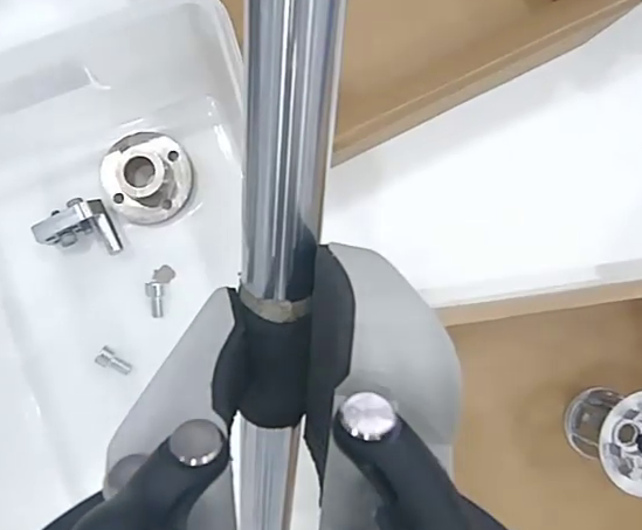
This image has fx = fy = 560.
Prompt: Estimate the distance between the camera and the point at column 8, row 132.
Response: around 33.1 centimetres

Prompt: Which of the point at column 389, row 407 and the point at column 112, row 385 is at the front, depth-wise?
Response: the point at column 389, row 407

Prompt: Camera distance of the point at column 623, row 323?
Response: around 35.8 centimetres

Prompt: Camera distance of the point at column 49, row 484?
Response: around 34.1 centimetres

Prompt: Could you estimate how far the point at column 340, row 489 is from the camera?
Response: around 8.6 centimetres

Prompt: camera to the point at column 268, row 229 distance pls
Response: around 10.7 centimetres

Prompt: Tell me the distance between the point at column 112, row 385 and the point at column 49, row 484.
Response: around 7.2 centimetres

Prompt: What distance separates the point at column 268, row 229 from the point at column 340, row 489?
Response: around 4.8 centimetres

